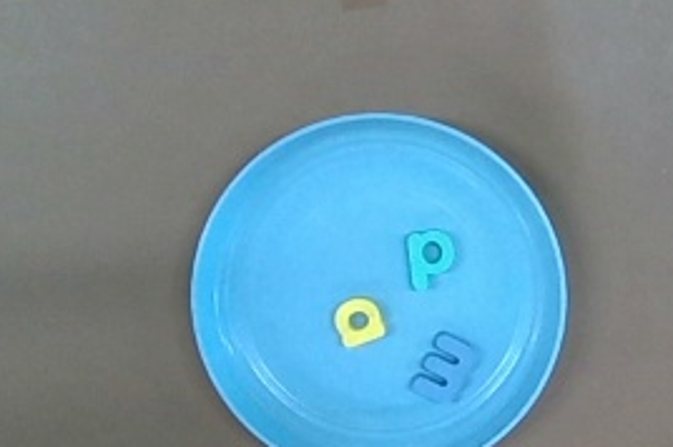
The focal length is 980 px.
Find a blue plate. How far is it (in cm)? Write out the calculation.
Location: (377, 282)
Edges: (192, 298), (566, 298)
Span in pixels = 566 - 192 = 374 px
Actual span ≈ 19.8 cm
Depth = focal length * actual span / span in pixels = 980 * 19.8 / 374 = 51.9 cm
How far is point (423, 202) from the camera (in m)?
0.53
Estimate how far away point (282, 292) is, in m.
0.53
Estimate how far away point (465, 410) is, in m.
0.54
